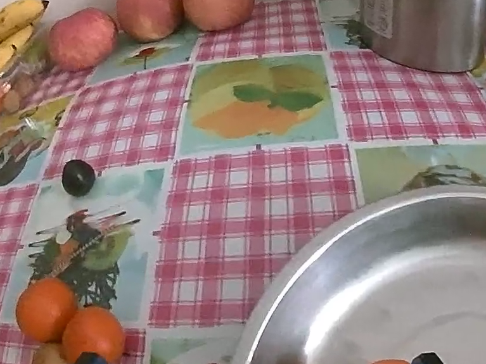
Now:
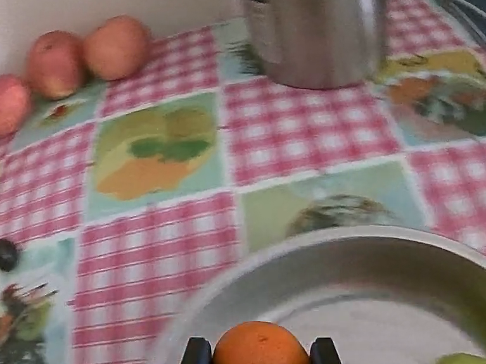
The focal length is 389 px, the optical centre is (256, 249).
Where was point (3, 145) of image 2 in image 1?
[78, 79]
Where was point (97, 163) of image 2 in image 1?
[195, 101]
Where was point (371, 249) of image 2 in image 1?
out of view
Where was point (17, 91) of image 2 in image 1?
[103, 25]
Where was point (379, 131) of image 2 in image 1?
[484, 116]
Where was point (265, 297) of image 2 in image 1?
[384, 247]
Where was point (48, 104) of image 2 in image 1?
[133, 45]
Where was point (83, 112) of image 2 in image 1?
[174, 55]
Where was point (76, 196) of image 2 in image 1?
[170, 129]
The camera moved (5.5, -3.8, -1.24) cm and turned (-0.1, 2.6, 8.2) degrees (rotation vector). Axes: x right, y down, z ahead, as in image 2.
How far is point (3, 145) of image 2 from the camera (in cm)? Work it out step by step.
In image 1: (78, 79)
Lens distortion: too large to triangulate
Depth by eye ≈ 37.1 cm
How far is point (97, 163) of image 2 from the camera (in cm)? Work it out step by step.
In image 1: (195, 101)
Lens distortion: too large to triangulate
Depth by eye ≈ 30.6 cm
